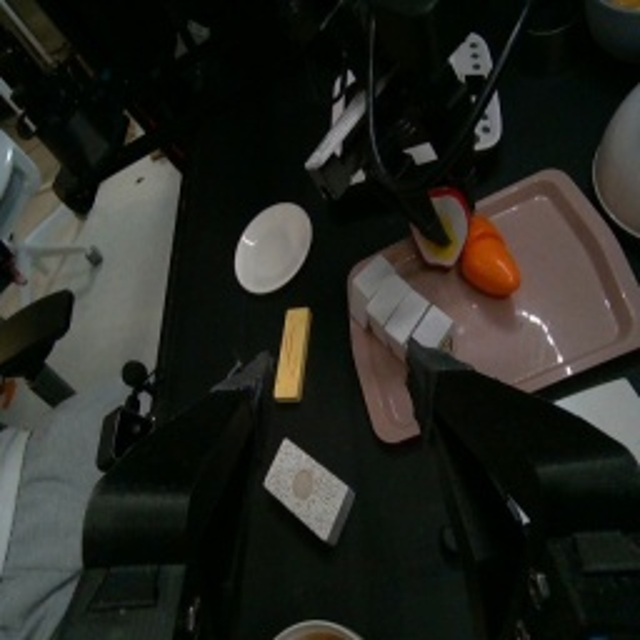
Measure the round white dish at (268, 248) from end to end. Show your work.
True span: about 10.7 cm
Endpoints: (273, 206), (273, 291)
Span in the image = 291 - 206 = 85 px
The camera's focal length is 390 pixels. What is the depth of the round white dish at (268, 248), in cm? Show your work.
Depth = focal length * true span / span in the image = 390 * 10.7 / 85 = 49.1 cm
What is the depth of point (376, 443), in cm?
36.4
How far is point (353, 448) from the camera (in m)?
0.371
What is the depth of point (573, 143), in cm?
40.7
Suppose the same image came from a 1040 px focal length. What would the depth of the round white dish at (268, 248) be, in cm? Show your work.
Depth = focal length * true span / span in the image = 1040 * 10.7 / 85 = 130.9 cm
